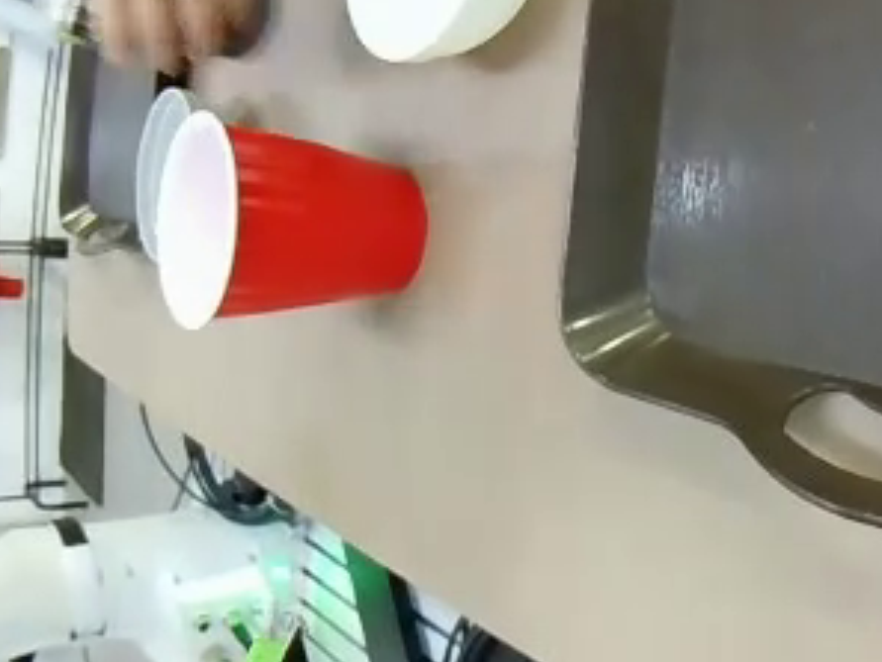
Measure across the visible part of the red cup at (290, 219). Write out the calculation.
Physical size ≈ 13.2 cm
Endpoints: (158, 219), (426, 219)
Size in pixels = 426 - 158 = 268 px
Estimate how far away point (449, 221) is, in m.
0.49
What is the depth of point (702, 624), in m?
0.38
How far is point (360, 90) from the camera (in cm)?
55.7
